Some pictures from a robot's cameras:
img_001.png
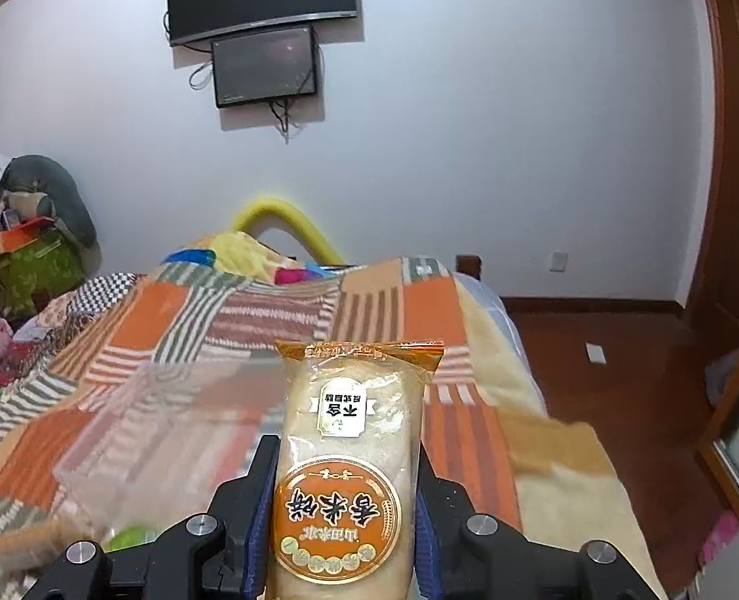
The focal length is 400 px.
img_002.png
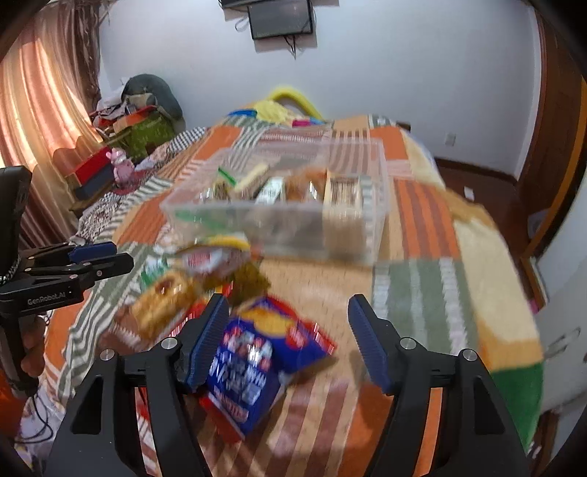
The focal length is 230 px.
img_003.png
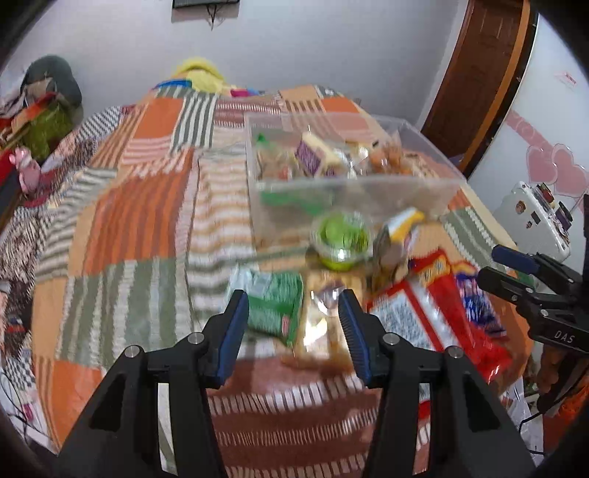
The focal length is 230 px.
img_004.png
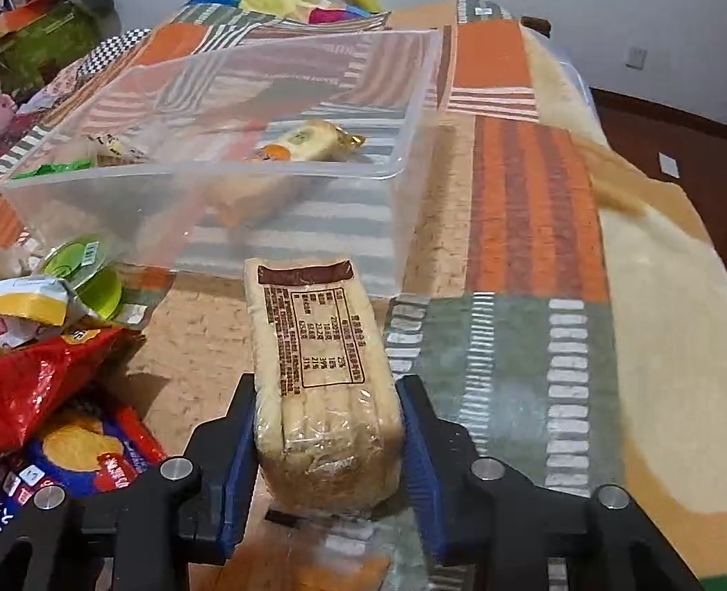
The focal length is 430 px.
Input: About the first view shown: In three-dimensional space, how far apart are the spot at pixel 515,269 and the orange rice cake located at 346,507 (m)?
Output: Approximately 1.791 m
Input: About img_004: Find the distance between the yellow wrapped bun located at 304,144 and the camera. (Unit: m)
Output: Approximately 0.238 m
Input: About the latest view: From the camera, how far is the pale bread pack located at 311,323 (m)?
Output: Approximately 0.117 m
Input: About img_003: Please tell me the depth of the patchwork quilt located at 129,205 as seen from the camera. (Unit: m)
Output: Approximately 0.256 m
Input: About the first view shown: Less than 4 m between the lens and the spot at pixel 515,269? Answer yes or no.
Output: Yes
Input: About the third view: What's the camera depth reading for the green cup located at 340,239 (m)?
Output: Approximately 0.191 m
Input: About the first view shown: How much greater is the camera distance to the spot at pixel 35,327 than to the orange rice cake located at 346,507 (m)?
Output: Approximately 0.873 m
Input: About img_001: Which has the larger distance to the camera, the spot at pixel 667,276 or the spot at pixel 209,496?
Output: The spot at pixel 667,276
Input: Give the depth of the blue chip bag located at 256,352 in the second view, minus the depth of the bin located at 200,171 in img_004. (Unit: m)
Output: -0.026 m
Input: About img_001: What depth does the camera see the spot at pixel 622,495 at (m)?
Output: Approximately 0.259 m
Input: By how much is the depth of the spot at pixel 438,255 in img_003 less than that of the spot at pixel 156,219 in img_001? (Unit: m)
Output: 1.434 m
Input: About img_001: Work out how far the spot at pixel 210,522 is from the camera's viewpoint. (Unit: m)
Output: Approximately 0.070 m
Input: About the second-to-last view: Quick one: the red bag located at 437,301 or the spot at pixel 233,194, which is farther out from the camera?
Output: The spot at pixel 233,194
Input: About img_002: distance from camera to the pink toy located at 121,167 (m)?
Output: Approximately 0.890 m
